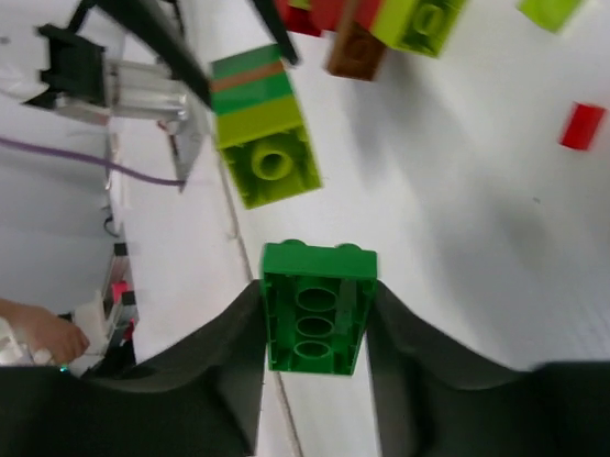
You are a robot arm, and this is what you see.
- In three-dimensional space, how far apart are the point at (478, 255) and the point at (535, 43) in meters? Roughly is fine. Number only.
= 0.09
- How far does the camera sit from the point at (501, 254) in meters? Roughly is fine. Number only.
= 0.19
- How far into the scene is the point at (303, 367), counting from the camera in meters? Roughly is fine. Number only.
= 0.16
- Would you say the point at (478, 255) or the point at (356, 301) is farther from the camera?
= point at (478, 255)
- What distance is the point at (605, 103) from the camera at in meters? Roughly is fine. Number only.
= 0.15
- Give me the range from the camera to the point at (535, 43). Report lengths in meters. Roughly is fine. Number only.
= 0.17
- the depth at the point at (165, 147) in meters? Roughly is fine. Number only.
= 0.63
